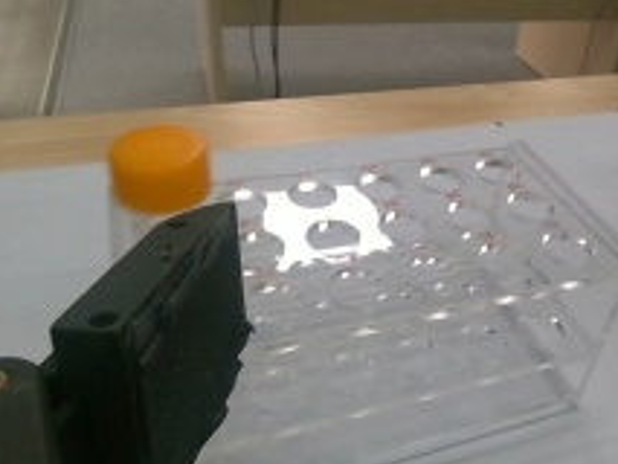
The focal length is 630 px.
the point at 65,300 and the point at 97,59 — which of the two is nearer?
the point at 65,300

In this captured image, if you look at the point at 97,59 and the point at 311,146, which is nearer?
the point at 311,146

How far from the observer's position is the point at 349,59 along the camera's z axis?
7.399 feet

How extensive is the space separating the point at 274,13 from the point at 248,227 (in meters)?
1.38

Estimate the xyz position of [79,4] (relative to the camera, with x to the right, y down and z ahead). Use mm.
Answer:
(-880, -889, 2604)

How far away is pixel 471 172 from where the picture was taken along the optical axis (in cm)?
22.9

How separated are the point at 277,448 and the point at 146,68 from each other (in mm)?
2094

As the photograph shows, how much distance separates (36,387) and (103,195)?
0.29 meters

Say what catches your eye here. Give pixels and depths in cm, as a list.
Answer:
- orange-capped tube (163, 175): 13.4 cm

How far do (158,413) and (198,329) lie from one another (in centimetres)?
1.3

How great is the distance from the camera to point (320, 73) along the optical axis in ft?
7.02

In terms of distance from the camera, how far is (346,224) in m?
0.20

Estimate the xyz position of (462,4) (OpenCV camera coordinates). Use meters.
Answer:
(0.389, -0.576, 1.552)

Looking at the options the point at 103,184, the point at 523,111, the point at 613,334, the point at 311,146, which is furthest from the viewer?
the point at 523,111

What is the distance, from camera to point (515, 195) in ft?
0.71

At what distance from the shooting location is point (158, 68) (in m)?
2.15

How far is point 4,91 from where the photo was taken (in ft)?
6.48

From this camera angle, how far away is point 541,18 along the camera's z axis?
1604 millimetres
